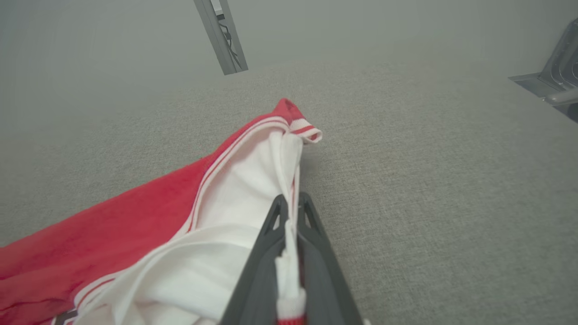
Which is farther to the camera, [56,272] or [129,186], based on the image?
[129,186]

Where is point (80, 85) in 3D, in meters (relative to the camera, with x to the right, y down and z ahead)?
(-0.586, -0.216, 0.606)

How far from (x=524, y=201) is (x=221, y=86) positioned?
1.054ft

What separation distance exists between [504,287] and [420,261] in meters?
0.039

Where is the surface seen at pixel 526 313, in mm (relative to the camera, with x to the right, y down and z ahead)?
(113, 71, 97)

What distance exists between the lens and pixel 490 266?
0.113 meters

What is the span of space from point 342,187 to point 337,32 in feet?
1.897

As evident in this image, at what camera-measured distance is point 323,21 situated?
0.576m

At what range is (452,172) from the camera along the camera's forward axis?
0.156 metres

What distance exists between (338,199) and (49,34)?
0.795 m

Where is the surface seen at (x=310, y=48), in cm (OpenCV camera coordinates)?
(6.3, -31.7, 62.2)

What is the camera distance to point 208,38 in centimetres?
57.5

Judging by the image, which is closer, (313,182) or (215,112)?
(313,182)

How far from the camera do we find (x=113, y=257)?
0.131 m

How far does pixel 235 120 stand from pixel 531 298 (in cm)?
24.5

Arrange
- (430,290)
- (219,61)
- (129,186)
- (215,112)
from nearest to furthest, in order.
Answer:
(430,290)
(129,186)
(215,112)
(219,61)

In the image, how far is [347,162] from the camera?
17.5cm

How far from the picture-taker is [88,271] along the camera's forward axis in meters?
0.127

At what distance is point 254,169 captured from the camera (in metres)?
0.124

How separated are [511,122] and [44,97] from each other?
1.002 meters

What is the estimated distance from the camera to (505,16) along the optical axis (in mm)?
579

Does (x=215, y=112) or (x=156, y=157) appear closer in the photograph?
(x=156, y=157)

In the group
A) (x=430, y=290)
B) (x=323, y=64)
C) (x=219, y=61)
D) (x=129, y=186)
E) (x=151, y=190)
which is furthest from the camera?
(x=219, y=61)
